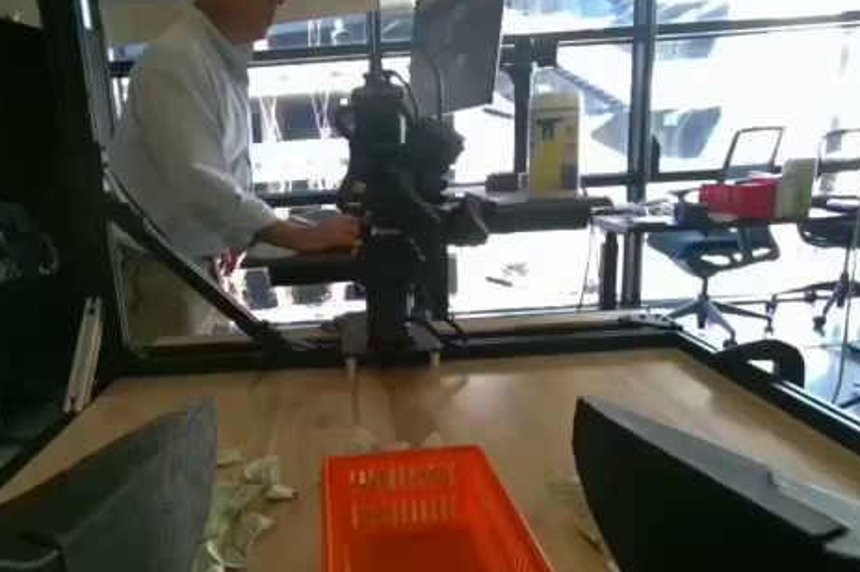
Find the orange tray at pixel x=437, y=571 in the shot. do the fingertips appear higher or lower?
In the shot, the fingertips appear higher than the orange tray at pixel x=437, y=571.
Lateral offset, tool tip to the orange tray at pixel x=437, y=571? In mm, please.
48 millimeters right, approximately.
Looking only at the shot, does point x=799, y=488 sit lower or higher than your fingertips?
In the shot, point x=799, y=488 appears lower than the fingertips.
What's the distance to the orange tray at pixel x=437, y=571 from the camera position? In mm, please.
381 millimeters or so.
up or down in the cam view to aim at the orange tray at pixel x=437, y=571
Move down in the image.
